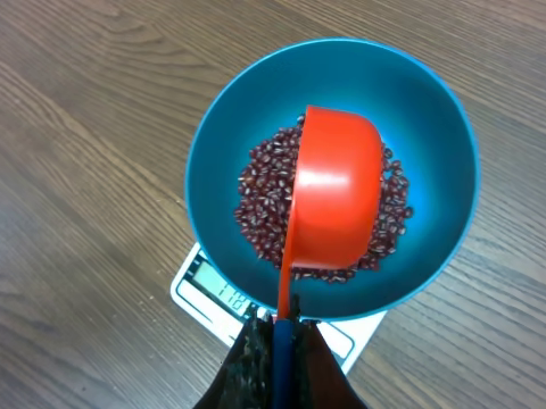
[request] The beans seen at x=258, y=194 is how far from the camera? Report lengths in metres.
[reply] The beans seen at x=258, y=194 sits about 0.265 metres away.
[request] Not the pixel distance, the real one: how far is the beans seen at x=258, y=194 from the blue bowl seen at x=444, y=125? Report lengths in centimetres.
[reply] It's about 12.9 centimetres.
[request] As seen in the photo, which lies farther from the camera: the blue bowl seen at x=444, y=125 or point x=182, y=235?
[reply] It's point x=182, y=235.
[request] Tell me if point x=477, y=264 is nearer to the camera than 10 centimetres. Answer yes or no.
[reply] No.
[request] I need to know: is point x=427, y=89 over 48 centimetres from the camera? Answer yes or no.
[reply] No.
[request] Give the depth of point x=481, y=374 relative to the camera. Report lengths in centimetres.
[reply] 25.5 centimetres or so.
